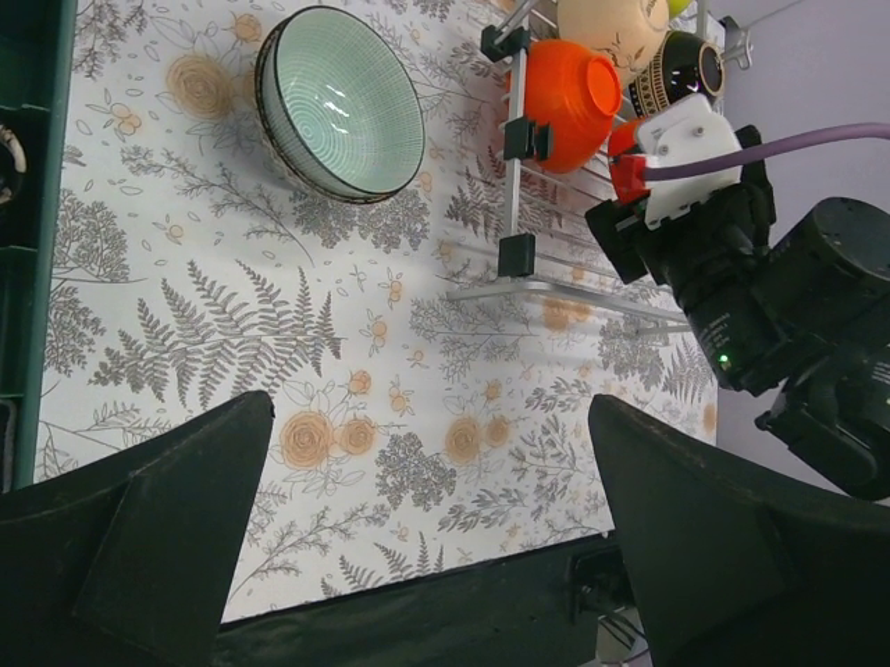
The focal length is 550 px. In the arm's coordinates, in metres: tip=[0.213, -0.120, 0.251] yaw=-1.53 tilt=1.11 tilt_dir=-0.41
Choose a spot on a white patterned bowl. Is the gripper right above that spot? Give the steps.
White patterned bowl: pixel (338, 104)
Where the gripper would land: (176, 384)
Gap right in the image ≈ 0.079 m
Gap up in the image ≈ 0.181 m
Image right, in the arm's axes = (cos(yaw), sin(yaw)) = (cos(-1.53), sin(-1.53)) = (0.041, -0.999)
Image up, in the arm's axes = (-sin(yaw), cos(yaw)) = (0.999, 0.041)
Move = gap right × image right + gap up × image up = 0.079 × (0.041, -0.999) + 0.181 × (0.999, 0.041) = (0.184, -0.072) m
New position = tip + move = (0.213, -0.120) + (0.184, -0.072) = (0.397, -0.192) m
Length of the move = √(0.184² + (-0.072)²) = 0.198 m
Lined up (within 0.02 m)? 0.198 ≥ 0.02, so no
